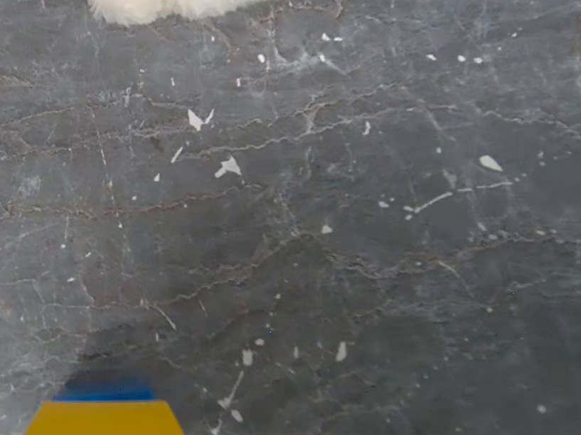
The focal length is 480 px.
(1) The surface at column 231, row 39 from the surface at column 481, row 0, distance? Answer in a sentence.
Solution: I'd say 4.7 inches.
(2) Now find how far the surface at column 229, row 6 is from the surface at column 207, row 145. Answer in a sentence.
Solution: I get 2.2 inches.
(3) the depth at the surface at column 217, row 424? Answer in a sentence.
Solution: It's about 7.3 inches away.
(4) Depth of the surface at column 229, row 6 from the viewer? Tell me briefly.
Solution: About 8.0 inches.
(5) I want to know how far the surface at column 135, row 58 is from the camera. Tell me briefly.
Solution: Approximately 8.0 inches.
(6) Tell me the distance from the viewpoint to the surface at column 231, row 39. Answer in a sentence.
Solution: It's 8.7 inches away.
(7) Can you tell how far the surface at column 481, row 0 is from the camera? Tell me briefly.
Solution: About 10.5 inches from the camera.
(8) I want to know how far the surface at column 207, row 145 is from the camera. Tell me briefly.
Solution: Depth: 8.1 inches.
